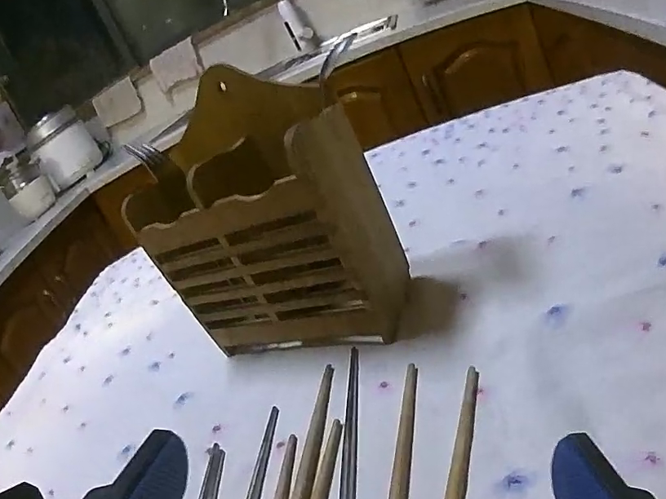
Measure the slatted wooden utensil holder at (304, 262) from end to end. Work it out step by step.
True span ~ 13.4 cm
Opposite edges: (229, 149), (314, 343)
Apparent span = sqrt((314 - 229)**2 + (343 - 149)**2) = 212 px
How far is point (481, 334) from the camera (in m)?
0.273
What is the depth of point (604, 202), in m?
0.318
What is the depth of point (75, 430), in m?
0.371
